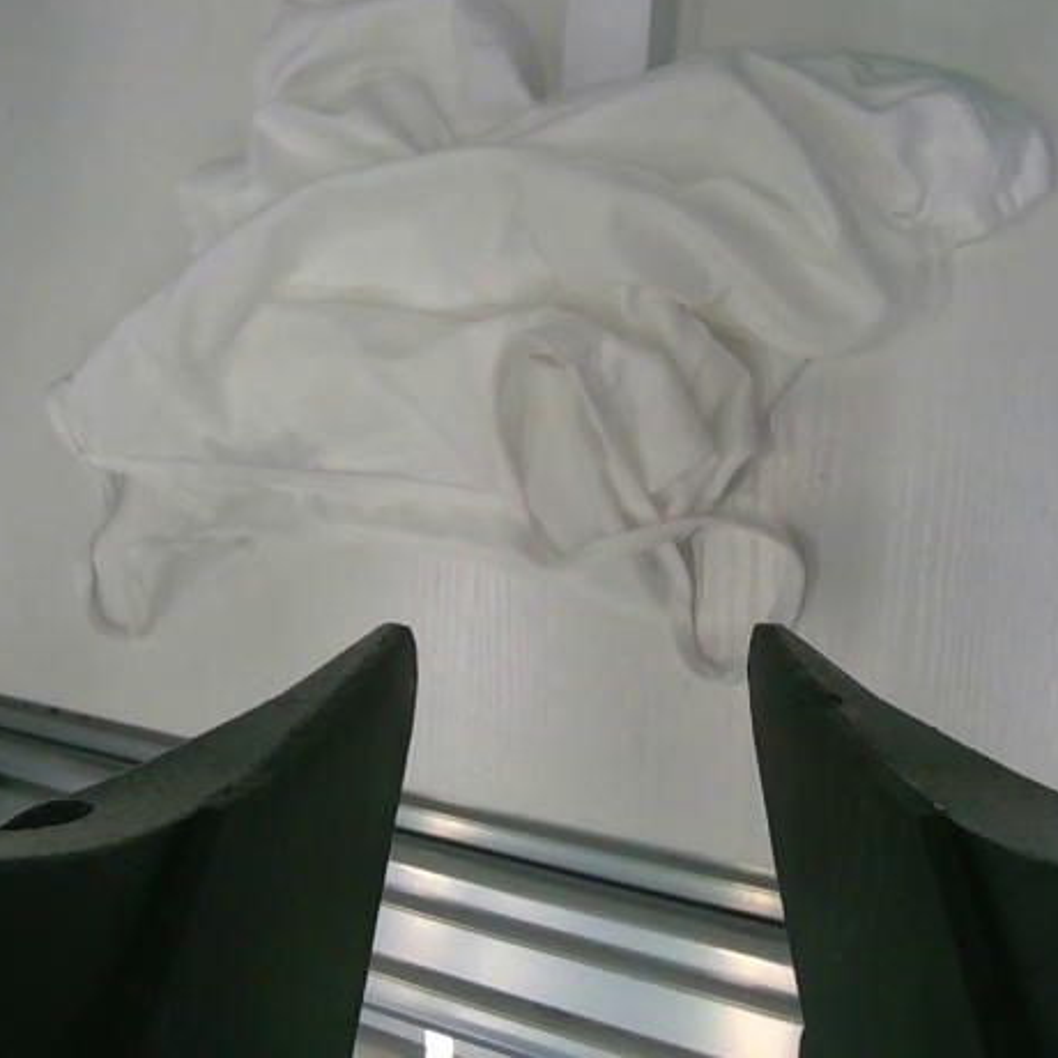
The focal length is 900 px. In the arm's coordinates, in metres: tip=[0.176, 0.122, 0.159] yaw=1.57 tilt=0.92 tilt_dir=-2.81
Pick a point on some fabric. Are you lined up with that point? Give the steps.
Fabric: pixel (488, 316)
Going straight down, the gripper lands at: (769, 567)
Gap right in the image ≈ -0.090 m
Gap up in the image ≈ 0.083 m
Image right, in the arm's axes = (cos(yaw), sin(yaw)) = (cos(1.57), sin(1.57)) = (0.001, 1.000)
Image up, in the arm's axes = (-sin(yaw), cos(yaw)) = (-1.000, 0.001)
Move = gap right × image right + gap up × image up = -0.090 × (0.001, 1.000) + 0.083 × (-1.000, 0.001) = (-0.083, -0.090) m
Target = tip + move = (0.176, 0.122) + (-0.083, -0.090) = (0.093, 0.032) m
Length of the move = √((-0.083)² + (-0.090)²) = 0.122 m
Lined up (within 0.02 m)? 0.122 ≥ 0.02, so no
